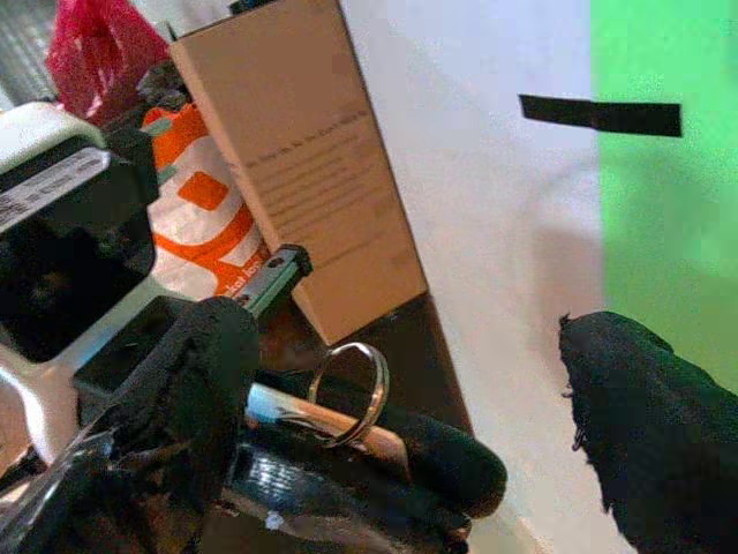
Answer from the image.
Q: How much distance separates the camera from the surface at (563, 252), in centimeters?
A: 38.6 centimeters
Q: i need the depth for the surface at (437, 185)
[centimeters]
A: 52.7 centimeters
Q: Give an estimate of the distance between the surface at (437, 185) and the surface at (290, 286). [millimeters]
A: 395 millimeters
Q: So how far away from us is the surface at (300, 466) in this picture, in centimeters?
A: 10.2 centimeters
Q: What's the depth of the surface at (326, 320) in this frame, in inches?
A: 25.5 inches
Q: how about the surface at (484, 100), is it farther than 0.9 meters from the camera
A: nope
